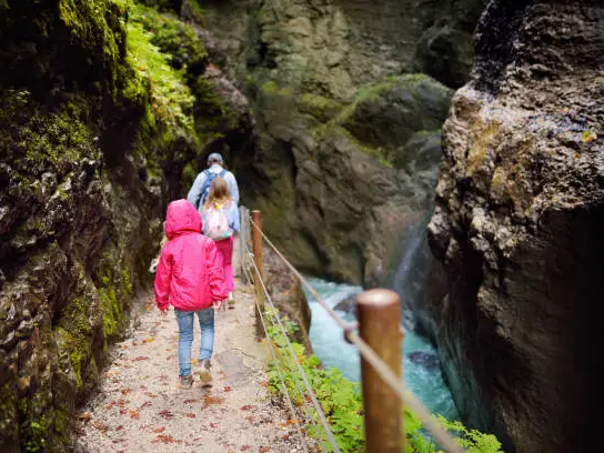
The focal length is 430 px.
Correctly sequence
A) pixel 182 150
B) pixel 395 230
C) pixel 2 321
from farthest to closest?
pixel 395 230 → pixel 182 150 → pixel 2 321

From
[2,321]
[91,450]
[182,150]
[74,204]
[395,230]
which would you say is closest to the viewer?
[2,321]

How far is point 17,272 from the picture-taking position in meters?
3.05

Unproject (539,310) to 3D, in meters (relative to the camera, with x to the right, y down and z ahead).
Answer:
(2.78, 0.98, 5.13)

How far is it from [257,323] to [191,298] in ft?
5.57

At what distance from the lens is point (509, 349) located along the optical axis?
17.5 feet

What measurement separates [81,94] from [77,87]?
10 centimetres

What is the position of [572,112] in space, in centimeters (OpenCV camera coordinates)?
(327, -138, 529)

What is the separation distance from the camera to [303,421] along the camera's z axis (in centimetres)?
383

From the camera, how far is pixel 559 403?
16.2ft

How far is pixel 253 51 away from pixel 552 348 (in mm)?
18176

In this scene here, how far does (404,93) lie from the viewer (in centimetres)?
1686

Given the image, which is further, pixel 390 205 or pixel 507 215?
pixel 390 205

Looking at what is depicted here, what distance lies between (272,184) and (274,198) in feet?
1.87

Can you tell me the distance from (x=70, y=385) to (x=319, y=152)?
48.5ft

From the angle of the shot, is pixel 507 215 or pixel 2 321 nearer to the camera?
pixel 2 321

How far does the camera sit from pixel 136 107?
6.11m

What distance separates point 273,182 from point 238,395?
1429 cm

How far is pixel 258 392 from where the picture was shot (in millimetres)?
4319

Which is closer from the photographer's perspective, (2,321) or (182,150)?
(2,321)

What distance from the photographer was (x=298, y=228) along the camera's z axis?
690 inches

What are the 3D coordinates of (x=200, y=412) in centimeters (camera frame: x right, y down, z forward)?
(-94, 172, 397)

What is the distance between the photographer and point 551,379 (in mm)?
5018
